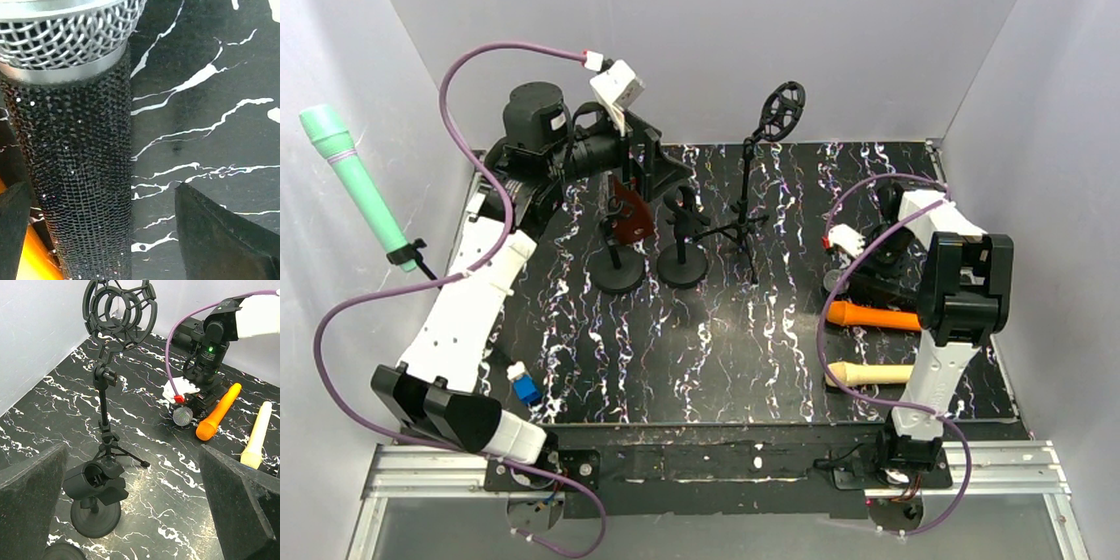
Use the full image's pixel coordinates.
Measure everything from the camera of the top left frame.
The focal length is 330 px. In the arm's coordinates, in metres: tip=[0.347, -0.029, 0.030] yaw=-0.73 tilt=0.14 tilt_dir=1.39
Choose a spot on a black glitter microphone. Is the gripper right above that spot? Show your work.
Black glitter microphone: pixel (78, 150)
Spot straight below the gripper: (101, 189)
Error right in the image ≈ -0.006 m
Error up in the image ≈ 0.040 m
Image right, in the arm's axes = (cos(yaw), sin(yaw)) = (cos(-0.73), sin(-0.73)) = (0.745, -0.667)
Image up, in the arm's axes = (-sin(yaw), cos(yaw)) = (0.667, 0.745)
Move = error right × image right + error up × image up = -0.006 × (0.745, -0.667) + 0.040 × (0.667, 0.745) = (0.022, 0.034) m
Target = tip + move = (0.347, -0.029) + (0.022, 0.034) = (0.369, 0.005) m
Distance to move = √(0.022² + 0.034²) = 0.040 m
Lined up (within 0.02 m)? 0.040 ≥ 0.02, so no
